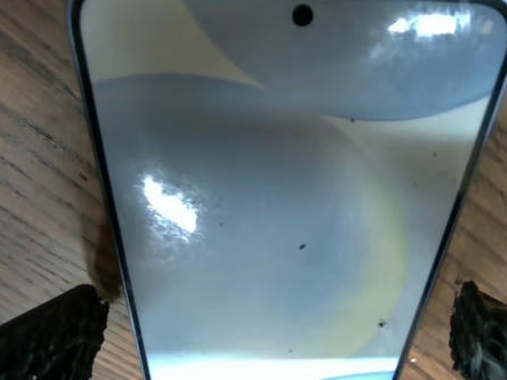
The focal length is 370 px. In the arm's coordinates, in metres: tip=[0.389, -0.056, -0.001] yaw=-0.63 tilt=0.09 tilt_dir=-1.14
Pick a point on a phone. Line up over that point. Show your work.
Phone: pixel (294, 95)
Spot straight below the gripper: (279, 306)
Error right in the picture ≈ 0.003 m
Error up in the picture ≈ 0.055 m
Picture right, in the arm's axes = (cos(yaw), sin(yaw)) = (cos(-0.63), sin(-0.63)) = (0.808, -0.589)
Picture up, in the arm's axes = (-sin(yaw), cos(yaw)) = (0.589, 0.808)
Move = error right × picture right + error up × picture up = 0.003 × (0.808, -0.589) + 0.055 × (0.589, 0.808) = (0.035, 0.043) m
Goal = tip + move = (0.389, -0.056) + (0.035, 0.043) = (0.424, -0.013) m
Length of the move = √(0.035² + 0.043²) = 0.055 m
Already lined up (within 0.02 m)? 0.055 ≥ 0.02, so no
